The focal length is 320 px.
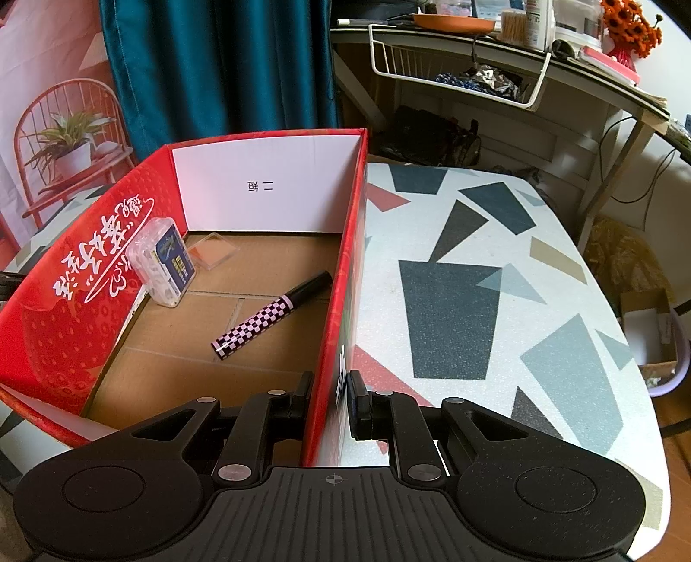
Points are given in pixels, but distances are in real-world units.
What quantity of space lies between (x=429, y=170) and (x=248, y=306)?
386 millimetres

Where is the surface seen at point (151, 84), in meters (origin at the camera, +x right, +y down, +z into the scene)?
(-0.327, -0.394, 0.414)

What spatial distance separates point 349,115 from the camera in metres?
0.84

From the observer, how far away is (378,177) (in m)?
0.48

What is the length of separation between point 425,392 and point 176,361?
20.4 centimetres

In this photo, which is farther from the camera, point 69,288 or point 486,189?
point 486,189

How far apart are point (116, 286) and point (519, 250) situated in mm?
440

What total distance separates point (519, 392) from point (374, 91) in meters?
0.96

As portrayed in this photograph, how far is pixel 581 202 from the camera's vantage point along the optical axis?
2.618ft

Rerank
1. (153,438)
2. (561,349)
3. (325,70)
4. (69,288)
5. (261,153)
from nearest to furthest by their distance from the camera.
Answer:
1. (153,438)
2. (69,288)
3. (561,349)
4. (261,153)
5. (325,70)

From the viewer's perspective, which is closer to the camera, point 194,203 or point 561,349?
point 561,349

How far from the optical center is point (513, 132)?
0.85 meters

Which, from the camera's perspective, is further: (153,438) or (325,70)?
(325,70)

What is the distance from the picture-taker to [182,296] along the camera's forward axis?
300mm

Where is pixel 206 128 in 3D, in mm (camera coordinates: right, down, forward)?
(-230, -318, 495)

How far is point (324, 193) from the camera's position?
318mm

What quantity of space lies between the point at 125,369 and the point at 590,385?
0.42m

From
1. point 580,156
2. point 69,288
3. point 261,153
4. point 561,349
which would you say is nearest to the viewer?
point 69,288

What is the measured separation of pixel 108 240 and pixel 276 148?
183mm

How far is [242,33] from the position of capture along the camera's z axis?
1.274ft

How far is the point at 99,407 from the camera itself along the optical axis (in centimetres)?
21.2

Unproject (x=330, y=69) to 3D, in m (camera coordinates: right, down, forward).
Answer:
(-0.004, -0.494, 0.556)

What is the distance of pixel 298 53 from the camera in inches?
19.30
